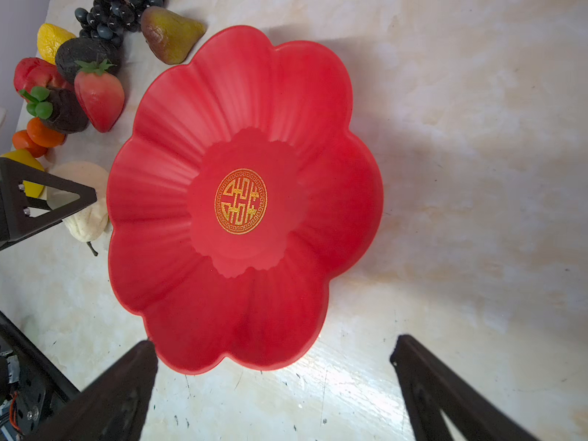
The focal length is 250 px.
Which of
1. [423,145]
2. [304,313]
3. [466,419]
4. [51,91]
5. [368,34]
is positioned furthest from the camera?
[51,91]

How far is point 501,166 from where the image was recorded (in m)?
0.169

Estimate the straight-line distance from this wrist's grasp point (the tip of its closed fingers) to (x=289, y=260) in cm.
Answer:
11.1

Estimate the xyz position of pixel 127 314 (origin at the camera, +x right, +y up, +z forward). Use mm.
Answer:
(-197, -103, 279)

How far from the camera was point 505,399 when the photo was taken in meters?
0.158

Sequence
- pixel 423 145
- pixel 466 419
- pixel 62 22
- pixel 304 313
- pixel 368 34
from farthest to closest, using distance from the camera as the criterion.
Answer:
pixel 62 22
pixel 368 34
pixel 423 145
pixel 304 313
pixel 466 419

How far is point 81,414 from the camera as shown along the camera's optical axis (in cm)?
6.0

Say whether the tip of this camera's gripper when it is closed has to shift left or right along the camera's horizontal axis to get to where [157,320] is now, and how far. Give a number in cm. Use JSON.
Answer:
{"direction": "left", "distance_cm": 10.7}

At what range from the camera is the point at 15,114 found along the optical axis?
0.480 metres

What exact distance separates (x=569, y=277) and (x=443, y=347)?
0.077 meters

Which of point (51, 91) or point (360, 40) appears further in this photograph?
point (51, 91)

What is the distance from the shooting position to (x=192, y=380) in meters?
0.237

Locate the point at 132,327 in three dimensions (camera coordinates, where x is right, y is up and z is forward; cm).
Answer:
(-18.6, -11.5, 27.4)

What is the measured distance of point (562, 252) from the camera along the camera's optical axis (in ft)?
0.510

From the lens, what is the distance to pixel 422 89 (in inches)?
7.47

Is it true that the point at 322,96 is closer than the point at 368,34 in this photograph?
Yes

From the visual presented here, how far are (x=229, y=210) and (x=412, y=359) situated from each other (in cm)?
18.9

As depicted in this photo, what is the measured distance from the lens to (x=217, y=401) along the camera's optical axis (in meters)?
0.226

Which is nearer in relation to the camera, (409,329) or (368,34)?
(409,329)

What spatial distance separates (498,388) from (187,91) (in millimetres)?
313

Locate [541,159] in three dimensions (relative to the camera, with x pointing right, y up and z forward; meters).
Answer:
(0.151, 0.035, 0.162)

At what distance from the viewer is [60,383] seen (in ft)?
1.007

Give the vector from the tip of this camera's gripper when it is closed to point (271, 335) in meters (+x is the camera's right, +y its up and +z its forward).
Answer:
(-0.009, -0.026, 0.076)

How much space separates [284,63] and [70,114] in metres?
0.347

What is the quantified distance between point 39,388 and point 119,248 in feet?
0.863

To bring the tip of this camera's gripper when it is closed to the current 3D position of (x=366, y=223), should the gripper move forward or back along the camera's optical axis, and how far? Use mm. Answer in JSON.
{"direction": "forward", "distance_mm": 53}

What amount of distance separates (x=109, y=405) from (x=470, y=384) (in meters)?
0.193
